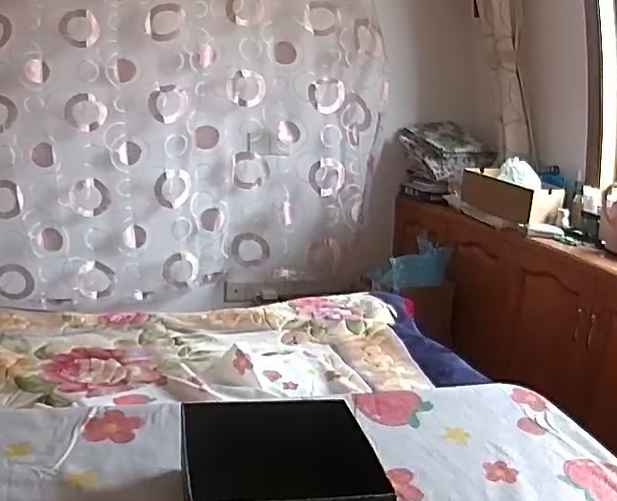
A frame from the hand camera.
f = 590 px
**Question:** From where this photo was taken, how far away is pixel (382, 485)? Measure in feet.
**Answer:** 1.2

**Question:** Which has more distance from the camera: pixel (561, 265) or pixel (227, 333)?
**Answer:** pixel (561, 265)

**Question:** How far do you reckon pixel (306, 190) is from pixel (576, 490)? Measure in feet.
**Answer:** 6.5

